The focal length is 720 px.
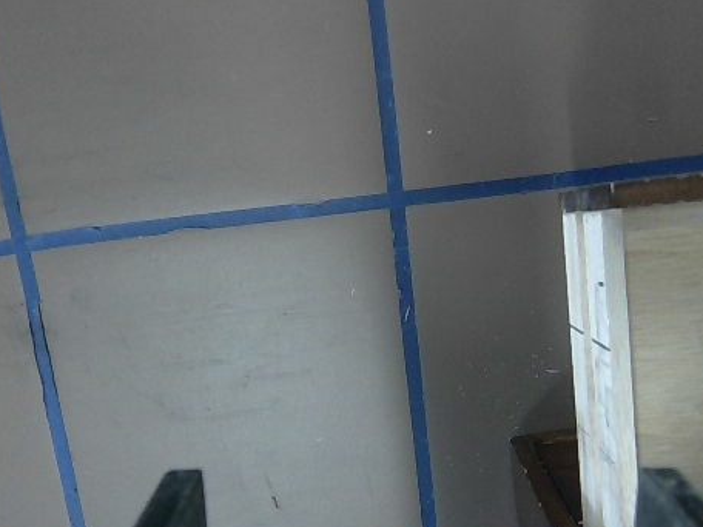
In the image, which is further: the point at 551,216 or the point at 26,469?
the point at 26,469

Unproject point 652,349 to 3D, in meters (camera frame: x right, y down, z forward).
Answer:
(0.141, 0.040, 0.332)

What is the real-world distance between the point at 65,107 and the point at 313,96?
0.150m

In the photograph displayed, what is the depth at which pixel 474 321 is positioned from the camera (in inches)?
17.86

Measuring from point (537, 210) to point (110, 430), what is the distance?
1.012 feet

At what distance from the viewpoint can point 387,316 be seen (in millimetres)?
455

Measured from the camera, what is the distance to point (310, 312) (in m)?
0.456

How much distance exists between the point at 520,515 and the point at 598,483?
0.155m

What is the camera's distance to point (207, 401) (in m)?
0.466

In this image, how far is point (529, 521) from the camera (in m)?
0.416

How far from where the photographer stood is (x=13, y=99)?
1.459ft

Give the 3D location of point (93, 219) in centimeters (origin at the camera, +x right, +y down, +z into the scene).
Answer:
(-16.0, -2.7, 45.3)

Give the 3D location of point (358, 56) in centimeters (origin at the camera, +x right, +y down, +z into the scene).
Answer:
(0.4, -12.3, 43.5)

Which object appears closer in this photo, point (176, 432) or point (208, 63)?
point (208, 63)

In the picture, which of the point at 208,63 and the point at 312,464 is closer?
the point at 208,63

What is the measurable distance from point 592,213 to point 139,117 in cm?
27.9

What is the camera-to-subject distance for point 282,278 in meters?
0.454

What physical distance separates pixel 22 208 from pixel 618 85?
0.371 m

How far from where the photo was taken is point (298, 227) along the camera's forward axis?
0.449 meters

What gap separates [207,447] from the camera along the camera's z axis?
1.542ft

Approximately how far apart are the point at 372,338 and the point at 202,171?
14.7cm
